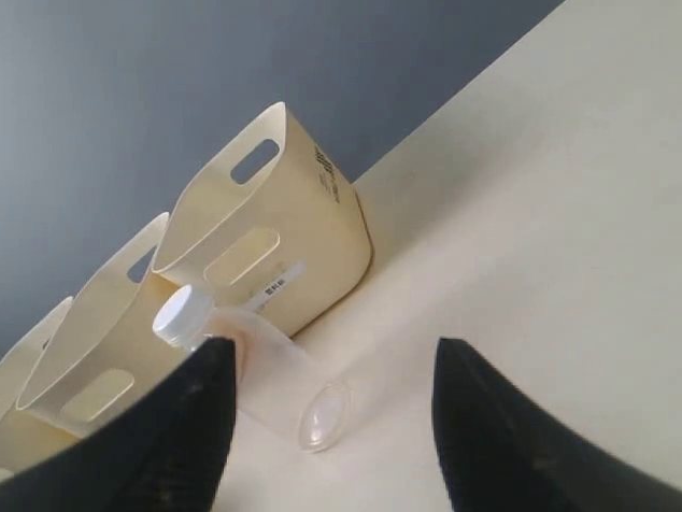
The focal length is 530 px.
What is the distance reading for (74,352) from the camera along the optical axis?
61.1 centimetres

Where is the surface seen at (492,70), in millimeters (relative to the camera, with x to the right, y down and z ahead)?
(178, -219, 620)

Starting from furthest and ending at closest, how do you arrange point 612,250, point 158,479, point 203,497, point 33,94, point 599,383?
point 33,94
point 612,250
point 599,383
point 203,497
point 158,479

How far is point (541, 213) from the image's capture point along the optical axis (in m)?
0.404

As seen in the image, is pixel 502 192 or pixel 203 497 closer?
pixel 203 497

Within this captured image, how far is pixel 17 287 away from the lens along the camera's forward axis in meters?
1.067

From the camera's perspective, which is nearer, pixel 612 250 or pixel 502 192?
pixel 612 250

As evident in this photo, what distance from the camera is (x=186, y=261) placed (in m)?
0.460

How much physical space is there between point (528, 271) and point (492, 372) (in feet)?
0.957

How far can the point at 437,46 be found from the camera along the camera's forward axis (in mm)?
897

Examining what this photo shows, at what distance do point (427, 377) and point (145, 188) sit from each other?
76.2 cm

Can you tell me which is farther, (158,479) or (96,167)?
(96,167)

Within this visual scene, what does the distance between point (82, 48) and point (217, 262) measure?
0.562 meters

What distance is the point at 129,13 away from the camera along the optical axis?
825mm

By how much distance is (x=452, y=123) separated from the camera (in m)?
0.605

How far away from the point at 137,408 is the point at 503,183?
16.64 inches

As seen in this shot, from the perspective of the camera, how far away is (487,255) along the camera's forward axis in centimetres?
41.5

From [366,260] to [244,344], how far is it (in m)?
0.185

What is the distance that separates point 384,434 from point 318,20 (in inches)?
27.82

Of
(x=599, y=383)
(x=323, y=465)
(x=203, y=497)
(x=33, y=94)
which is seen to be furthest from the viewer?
(x=33, y=94)

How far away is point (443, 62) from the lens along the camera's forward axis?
2.991 feet

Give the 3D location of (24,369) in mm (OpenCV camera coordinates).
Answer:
(-439, 157, 748)

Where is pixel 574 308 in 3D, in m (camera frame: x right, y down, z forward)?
(0.143, 0.032, 0.330)
